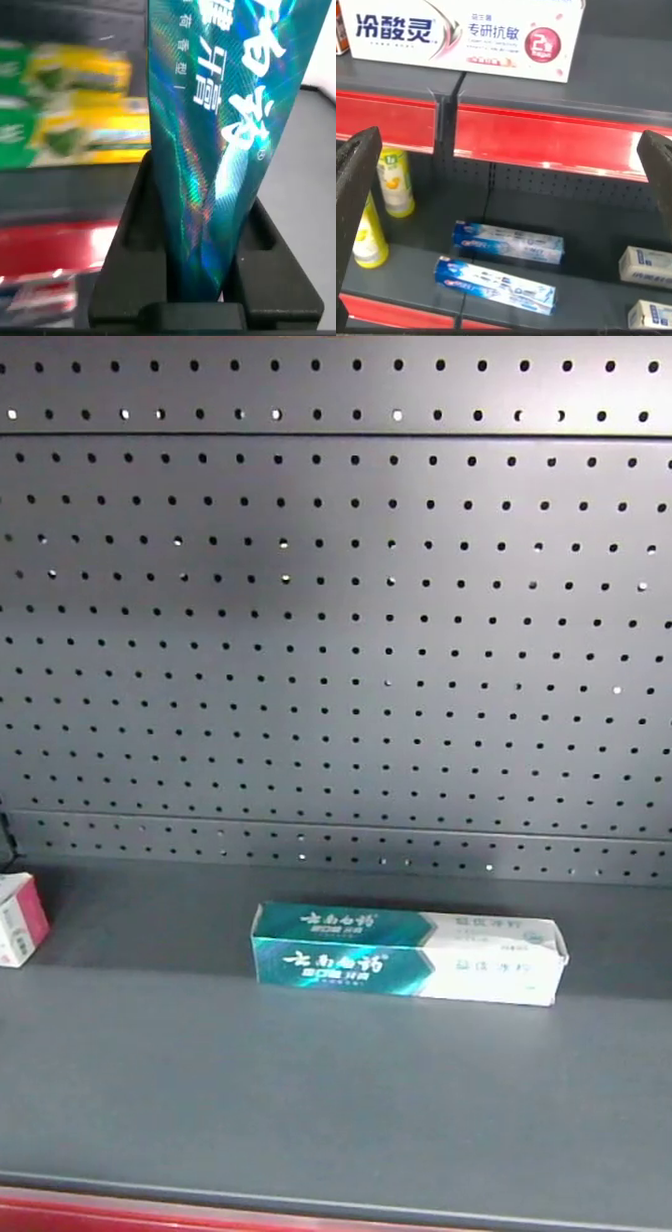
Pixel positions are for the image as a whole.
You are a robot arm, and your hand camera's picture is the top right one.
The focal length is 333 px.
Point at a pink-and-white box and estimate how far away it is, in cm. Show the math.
Pixel: (462, 28)
Endpoints: (343, 21), (577, 36)
Apparent size = √((577 - 343)² + (36 - 21)²) = 234 px
Physical size ≈ 19.7 cm
Depth = focal length · physical size / apparent size = 333 · 19.7 / 234 = 28.0 cm
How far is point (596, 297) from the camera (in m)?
0.585
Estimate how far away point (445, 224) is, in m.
0.691
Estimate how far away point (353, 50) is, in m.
0.301
